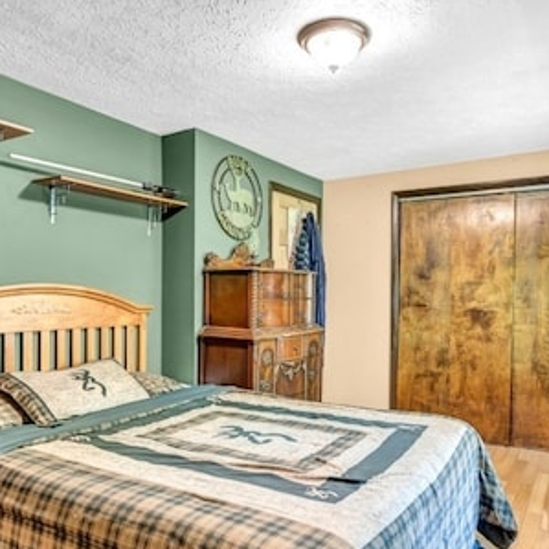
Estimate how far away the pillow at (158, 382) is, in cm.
294.1
